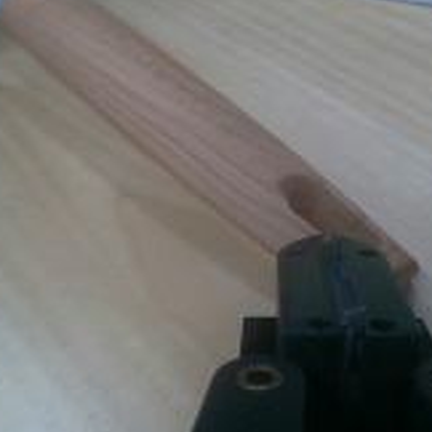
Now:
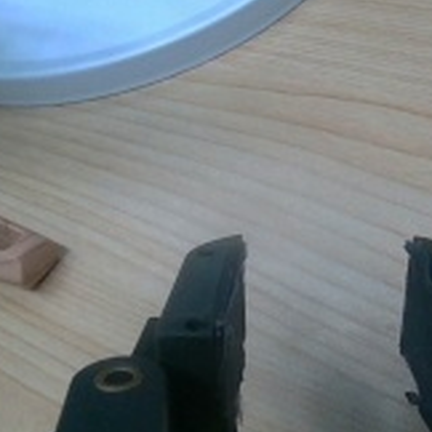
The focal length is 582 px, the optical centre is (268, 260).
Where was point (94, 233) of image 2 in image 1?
out of view
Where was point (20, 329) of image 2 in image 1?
hidden
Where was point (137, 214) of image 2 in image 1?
out of view
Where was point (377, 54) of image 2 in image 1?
out of view
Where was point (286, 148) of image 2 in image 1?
out of view
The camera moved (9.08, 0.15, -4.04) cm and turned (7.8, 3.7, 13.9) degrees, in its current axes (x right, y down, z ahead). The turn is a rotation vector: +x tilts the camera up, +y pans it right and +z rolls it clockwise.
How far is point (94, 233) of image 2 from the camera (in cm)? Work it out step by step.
Same point in image 1: out of view, so can't triangulate
Estimated depth ≈ 16.8 cm
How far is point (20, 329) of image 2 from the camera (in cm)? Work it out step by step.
Same point in image 1: hidden, so can't triangulate
Estimated depth ≈ 15.5 cm
